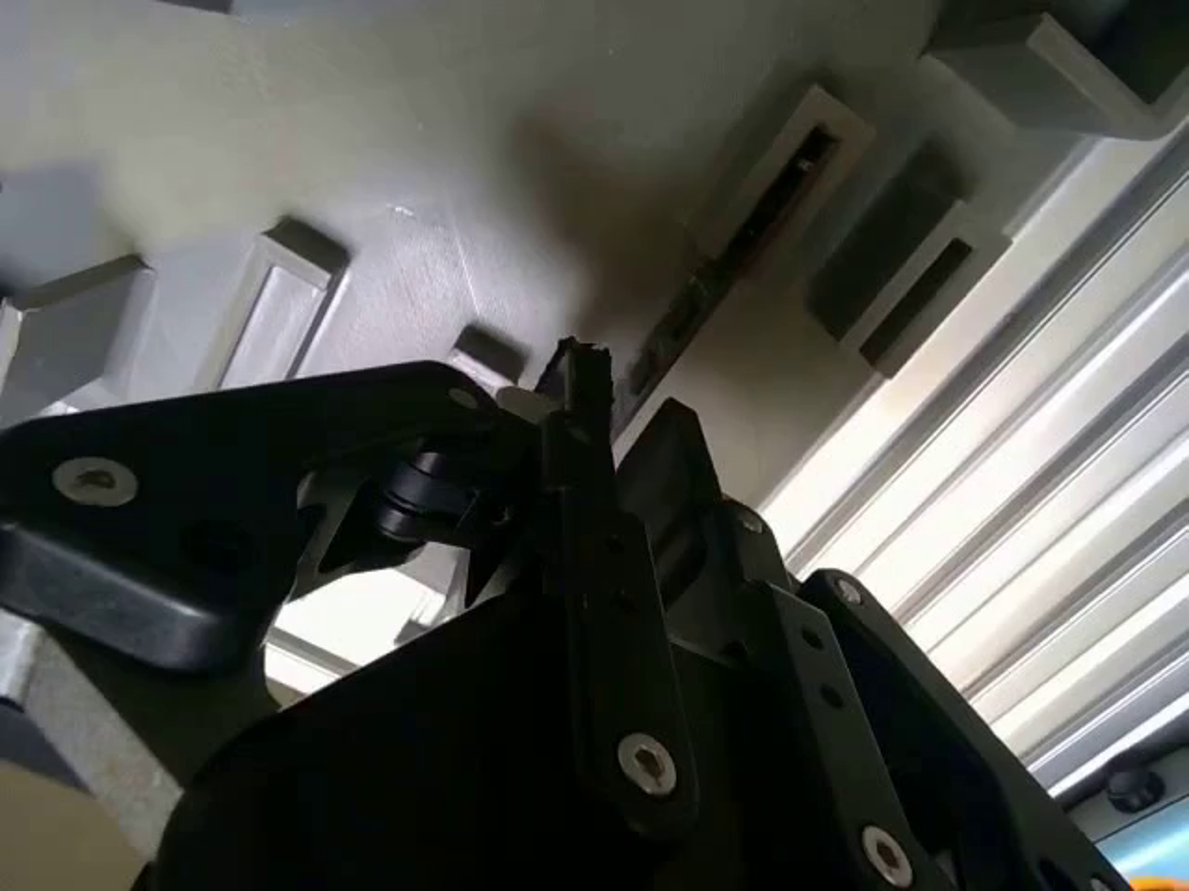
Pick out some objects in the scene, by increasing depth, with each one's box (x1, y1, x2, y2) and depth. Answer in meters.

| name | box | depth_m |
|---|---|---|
| gray slotted block | [929, 0, 1189, 139] | 0.125 |
| gray slotted block | [691, 85, 875, 258] | 0.142 |
| gray slotted block | [810, 176, 1011, 377] | 0.144 |
| gray slotted block | [0, 256, 154, 425] | 0.153 |
| gray slotted block | [203, 219, 349, 390] | 0.162 |
| gray slotted block | [446, 323, 526, 395] | 0.175 |
| black knob | [1105, 765, 1165, 813] | 0.234 |

